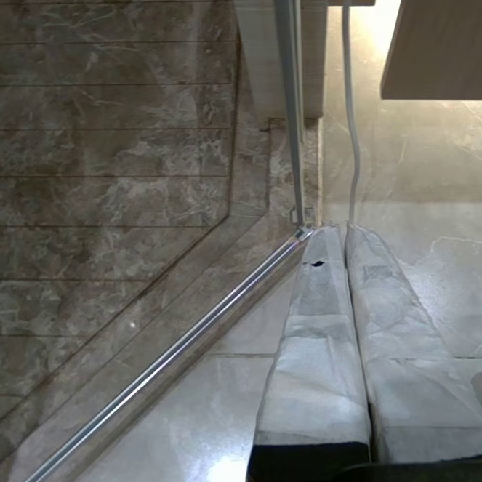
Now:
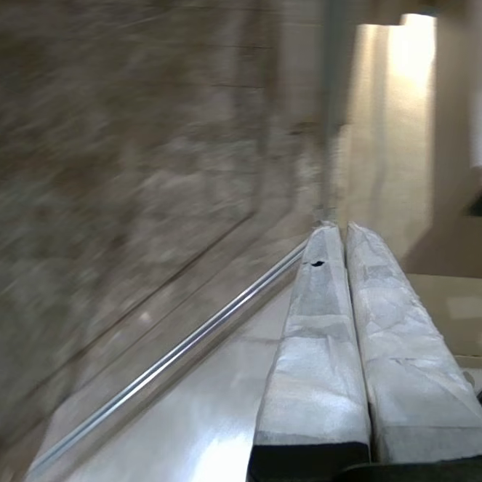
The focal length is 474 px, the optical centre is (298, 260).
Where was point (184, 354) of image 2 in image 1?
[157, 376]
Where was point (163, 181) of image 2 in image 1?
[126, 189]
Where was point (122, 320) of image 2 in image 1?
[88, 344]
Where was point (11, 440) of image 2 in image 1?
out of view
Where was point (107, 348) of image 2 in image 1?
[74, 374]
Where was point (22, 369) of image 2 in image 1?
out of view
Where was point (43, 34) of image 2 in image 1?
out of view
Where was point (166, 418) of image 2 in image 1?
[143, 446]
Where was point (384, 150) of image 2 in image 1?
[362, 143]
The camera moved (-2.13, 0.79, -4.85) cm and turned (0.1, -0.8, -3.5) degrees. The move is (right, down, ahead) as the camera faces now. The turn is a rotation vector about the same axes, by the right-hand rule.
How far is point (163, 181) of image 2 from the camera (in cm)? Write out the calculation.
Same point in image 1: (126, 189)
Lens distortion: small
Without the rotation = (126, 189) rotated by (-0.1, 0.8, 3.5) degrees = (138, 180)
Shift in x = 138 - 163 = -25 px
Pixels from centre = 138 - 298 = -160 px
Depth = (focal length * move right - pixels from centre * move ahead) / shift = (474 * (-2.13) - (-160) * (-4.85)) / (-25) = (-1009.62 - 776) / (-25) = -1785.62 / (-25) = 71.4 cm
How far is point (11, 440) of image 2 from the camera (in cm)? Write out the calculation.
Same point in image 1: out of view, so can't triangulate
Estimated depth ~ 63.4 cm
